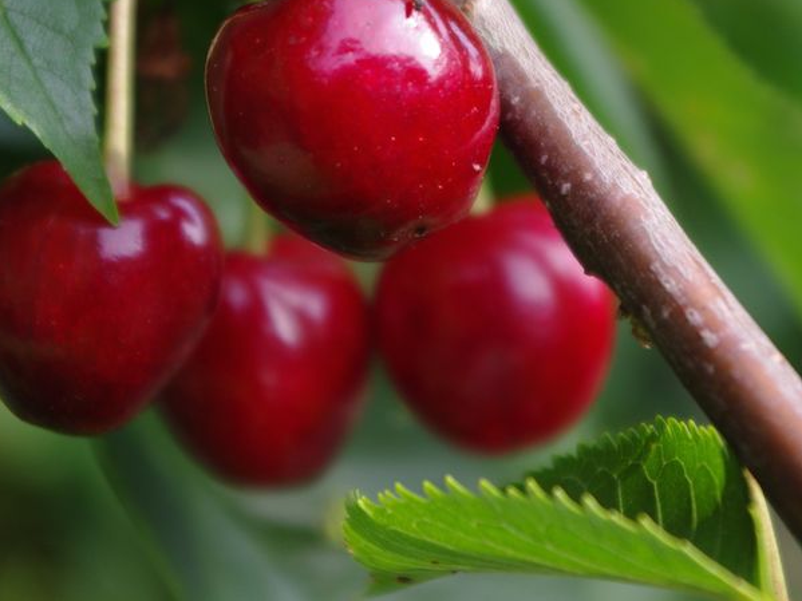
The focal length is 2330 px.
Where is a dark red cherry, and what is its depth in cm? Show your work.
Pixel: (355, 107)
Edges: (243, 8), (467, 209)
Span in the image = sqrt((467 - 243)**2 + (209 - 8)**2) = 301 px
Physical span ~ 2.2 cm
Depth = focal length * physical span / span in the image = 2330 * 2.2 / 301 = 17.0 cm
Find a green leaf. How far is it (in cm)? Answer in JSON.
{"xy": [735, 137], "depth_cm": 27.4}
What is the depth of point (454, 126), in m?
0.173
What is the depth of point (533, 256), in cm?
23.8
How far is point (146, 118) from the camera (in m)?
0.246
